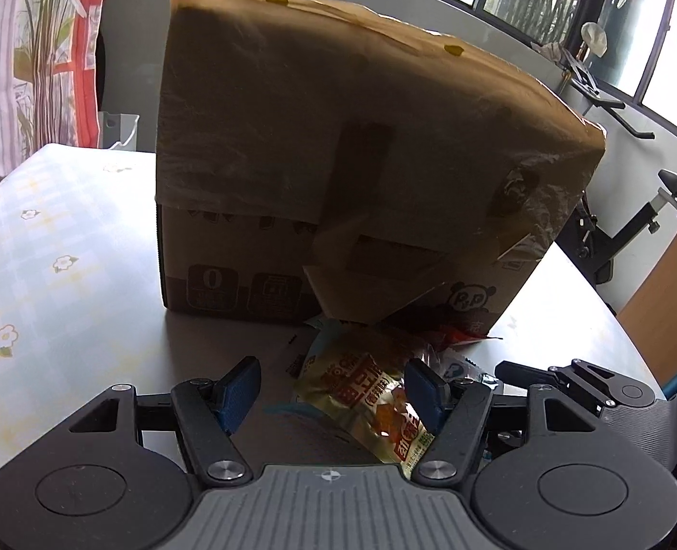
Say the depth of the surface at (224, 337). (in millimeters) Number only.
256
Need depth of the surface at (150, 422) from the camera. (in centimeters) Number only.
8.6
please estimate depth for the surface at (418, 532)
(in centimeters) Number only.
4.4
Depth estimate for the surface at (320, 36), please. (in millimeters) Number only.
142
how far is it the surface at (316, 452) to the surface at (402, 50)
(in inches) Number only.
9.2
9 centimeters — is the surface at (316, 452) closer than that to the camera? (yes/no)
no
